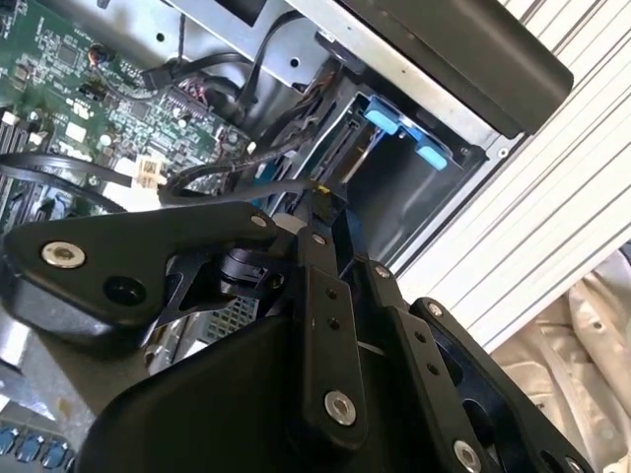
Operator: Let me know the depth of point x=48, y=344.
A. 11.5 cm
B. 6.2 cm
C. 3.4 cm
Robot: B. 6.2 cm
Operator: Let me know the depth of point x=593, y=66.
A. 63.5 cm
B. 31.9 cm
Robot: B. 31.9 cm
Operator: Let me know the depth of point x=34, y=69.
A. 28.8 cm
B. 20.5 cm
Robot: A. 28.8 cm
